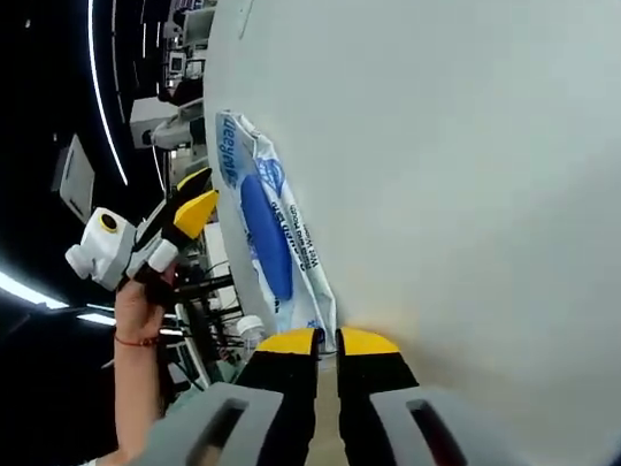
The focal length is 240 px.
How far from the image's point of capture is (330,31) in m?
0.082

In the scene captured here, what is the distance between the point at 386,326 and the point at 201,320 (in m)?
0.599

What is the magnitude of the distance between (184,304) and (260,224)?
1.435 feet

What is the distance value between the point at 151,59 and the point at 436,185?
4135 mm

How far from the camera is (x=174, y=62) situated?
232.9cm

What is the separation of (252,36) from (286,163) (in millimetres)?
160

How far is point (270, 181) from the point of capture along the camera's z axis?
14.0 cm

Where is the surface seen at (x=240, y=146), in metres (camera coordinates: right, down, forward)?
(-0.059, -0.072, 0.190)

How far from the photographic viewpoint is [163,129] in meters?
2.752

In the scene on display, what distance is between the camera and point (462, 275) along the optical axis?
0.189 ft

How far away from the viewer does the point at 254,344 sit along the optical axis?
236 mm

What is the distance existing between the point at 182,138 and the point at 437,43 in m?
3.678

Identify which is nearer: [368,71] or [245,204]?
[368,71]

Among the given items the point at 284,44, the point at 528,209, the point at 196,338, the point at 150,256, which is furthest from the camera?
the point at 196,338

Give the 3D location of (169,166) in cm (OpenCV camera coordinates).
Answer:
(-305.7, -138.6, 446.6)

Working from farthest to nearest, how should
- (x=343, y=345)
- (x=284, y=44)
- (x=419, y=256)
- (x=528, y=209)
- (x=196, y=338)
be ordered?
1. (x=196, y=338)
2. (x=284, y=44)
3. (x=343, y=345)
4. (x=419, y=256)
5. (x=528, y=209)

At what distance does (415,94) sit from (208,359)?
0.613 metres

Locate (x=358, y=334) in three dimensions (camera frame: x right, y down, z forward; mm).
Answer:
(21, 45, 100)

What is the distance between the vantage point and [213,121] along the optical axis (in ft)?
1.595

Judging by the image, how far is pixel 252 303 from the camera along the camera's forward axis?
37.8 cm

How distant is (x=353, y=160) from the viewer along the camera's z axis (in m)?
0.091

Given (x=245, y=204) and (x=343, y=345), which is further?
(x=245, y=204)

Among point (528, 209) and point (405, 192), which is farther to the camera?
point (405, 192)
